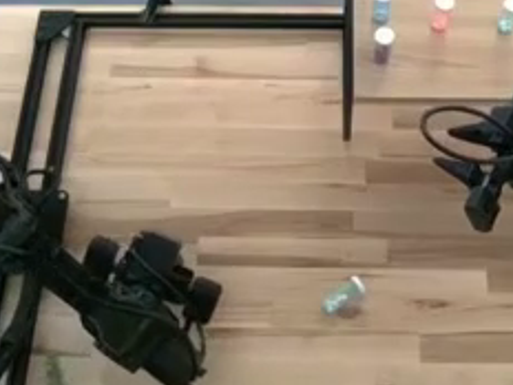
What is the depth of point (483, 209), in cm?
78.7
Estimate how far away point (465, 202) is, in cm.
79.5
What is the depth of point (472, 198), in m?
0.795
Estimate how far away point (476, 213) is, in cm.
78.9
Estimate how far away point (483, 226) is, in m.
0.809
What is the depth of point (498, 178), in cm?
82.6
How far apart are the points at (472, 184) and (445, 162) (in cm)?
6.8
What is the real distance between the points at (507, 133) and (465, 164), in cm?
9.2
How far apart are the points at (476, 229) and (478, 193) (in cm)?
5.2
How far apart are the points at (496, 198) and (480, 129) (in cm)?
10.2
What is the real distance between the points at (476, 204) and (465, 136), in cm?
13.1
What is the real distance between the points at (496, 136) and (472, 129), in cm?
10.7
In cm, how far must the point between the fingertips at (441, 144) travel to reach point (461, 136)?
2.8
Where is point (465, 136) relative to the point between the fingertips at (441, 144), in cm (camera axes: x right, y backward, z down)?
3.0, 0.2, -1.1
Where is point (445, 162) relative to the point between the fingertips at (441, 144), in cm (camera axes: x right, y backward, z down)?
0.0, 2.9, 2.1
